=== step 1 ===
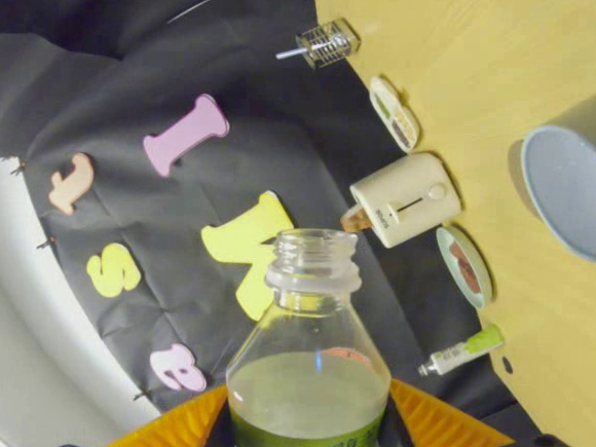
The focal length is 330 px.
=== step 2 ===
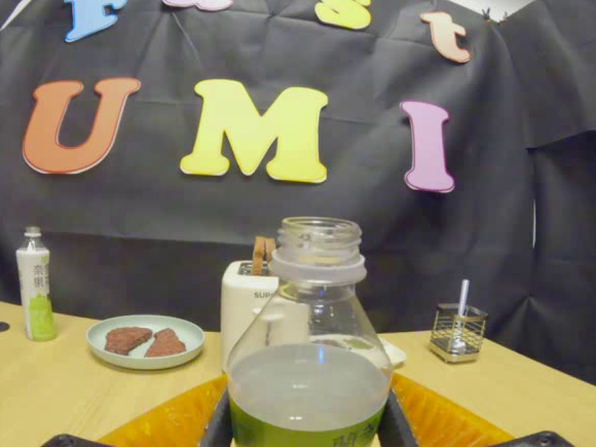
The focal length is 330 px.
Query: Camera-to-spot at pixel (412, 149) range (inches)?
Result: 31.9
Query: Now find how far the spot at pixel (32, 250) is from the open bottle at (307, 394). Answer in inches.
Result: 20.7
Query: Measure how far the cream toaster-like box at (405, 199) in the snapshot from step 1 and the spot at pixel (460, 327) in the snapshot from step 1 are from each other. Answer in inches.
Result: 21.5
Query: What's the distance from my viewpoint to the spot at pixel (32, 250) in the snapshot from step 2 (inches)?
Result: 15.7
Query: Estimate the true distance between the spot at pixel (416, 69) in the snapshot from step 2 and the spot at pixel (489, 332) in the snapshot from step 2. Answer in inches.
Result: 36.8
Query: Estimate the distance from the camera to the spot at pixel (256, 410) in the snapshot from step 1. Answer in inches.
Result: 3.8
